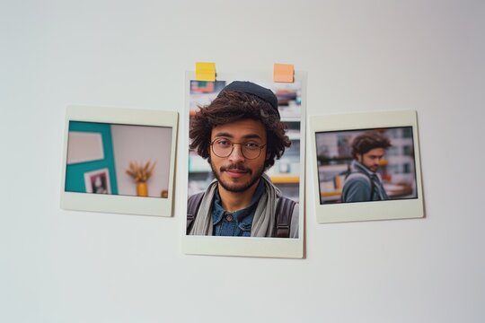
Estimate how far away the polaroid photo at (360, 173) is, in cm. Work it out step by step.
Edge pixels: (313, 166), (421, 166)
True size ≈ 8.8 cm
Apparent size = 421 - 313 = 108 px
Focal length ≈ 420 px
Depth = focal length × true size / apparent size = 420 × 8.8 / 108 = 34.2 cm
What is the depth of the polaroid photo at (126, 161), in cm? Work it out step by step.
Edge pixels: (62, 161), (176, 161)
True size ≈ 9.2 cm
Apparent size = 176 - 62 = 114 px
Depth = focal length × true size / apparent size = 420 × 9.2 / 114 = 33.9 cm
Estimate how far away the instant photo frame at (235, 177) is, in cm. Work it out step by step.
Edge pixels: (250, 71), (246, 256)
True size ≈ 15.0 cm
Apparent size = √((250 - 246)² + (256 - 71)²) = 185 px
Depth = focal length × true size / apparent size = 420 × 15.0 / 185 = 34.1 cm
